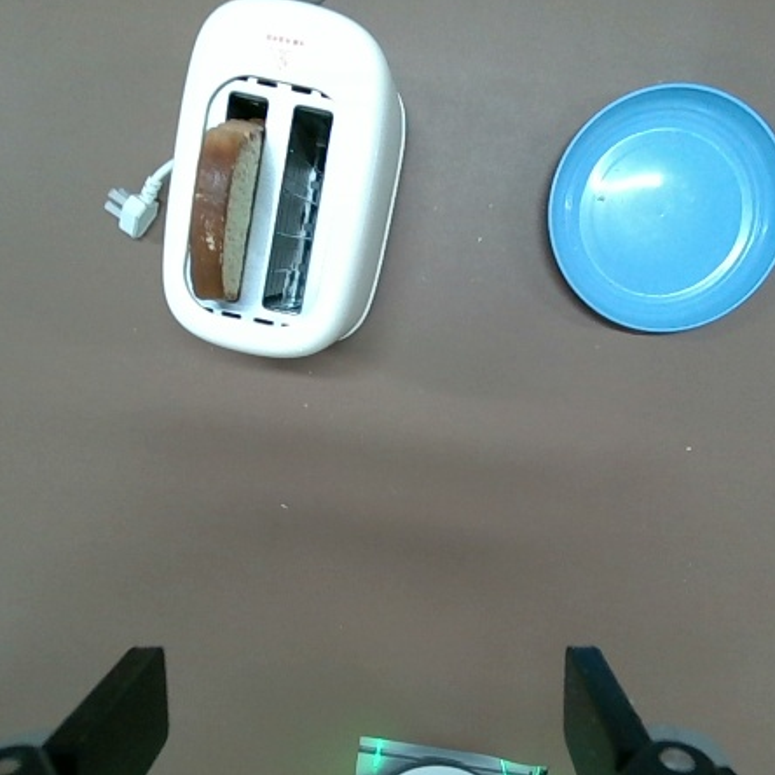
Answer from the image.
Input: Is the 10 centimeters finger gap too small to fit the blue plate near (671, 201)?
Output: Yes
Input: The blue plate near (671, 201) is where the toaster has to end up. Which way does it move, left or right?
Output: Right
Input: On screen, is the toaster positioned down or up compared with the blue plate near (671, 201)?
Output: Up
